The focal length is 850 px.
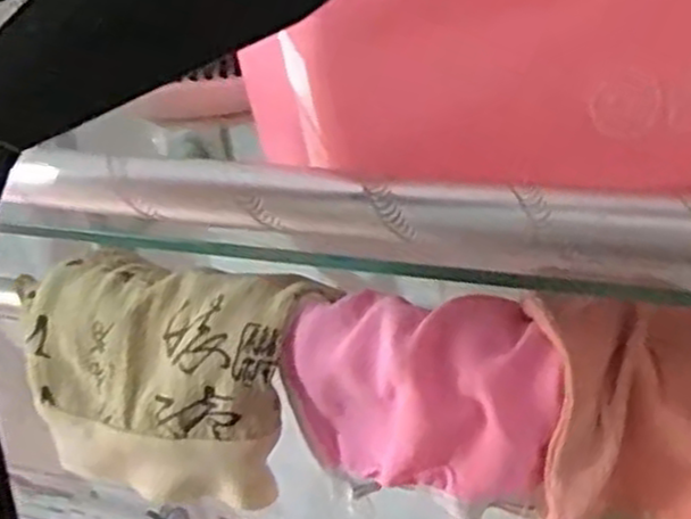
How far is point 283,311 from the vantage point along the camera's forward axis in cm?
33.8

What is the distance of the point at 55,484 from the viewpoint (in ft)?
2.448

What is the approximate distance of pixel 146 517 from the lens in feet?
2.395

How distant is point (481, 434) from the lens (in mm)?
312

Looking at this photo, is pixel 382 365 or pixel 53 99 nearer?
pixel 53 99

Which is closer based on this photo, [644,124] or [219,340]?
[644,124]

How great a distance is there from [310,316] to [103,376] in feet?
0.313

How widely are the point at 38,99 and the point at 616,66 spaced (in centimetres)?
15.1

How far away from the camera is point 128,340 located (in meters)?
0.355

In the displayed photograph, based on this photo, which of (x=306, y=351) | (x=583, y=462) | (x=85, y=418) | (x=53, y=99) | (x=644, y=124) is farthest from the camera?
(x=85, y=418)

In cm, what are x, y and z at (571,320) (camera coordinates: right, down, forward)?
(8.0, 2.2, 29.6)

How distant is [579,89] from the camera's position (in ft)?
0.766

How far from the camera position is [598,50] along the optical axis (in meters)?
0.225

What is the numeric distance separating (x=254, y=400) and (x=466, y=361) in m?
0.090

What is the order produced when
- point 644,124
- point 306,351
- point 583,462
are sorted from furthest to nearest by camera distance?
point 306,351
point 583,462
point 644,124

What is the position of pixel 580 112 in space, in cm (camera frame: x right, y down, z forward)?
(6.7, -4.2, 23.8)

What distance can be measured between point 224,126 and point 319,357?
10.2 centimetres

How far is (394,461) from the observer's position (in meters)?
0.333

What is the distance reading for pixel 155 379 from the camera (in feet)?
1.144

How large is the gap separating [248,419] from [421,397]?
7.5 cm

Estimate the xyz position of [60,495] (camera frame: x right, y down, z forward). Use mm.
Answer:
(-247, 205, 754)

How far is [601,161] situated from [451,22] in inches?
2.44

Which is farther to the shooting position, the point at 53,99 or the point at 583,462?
the point at 583,462
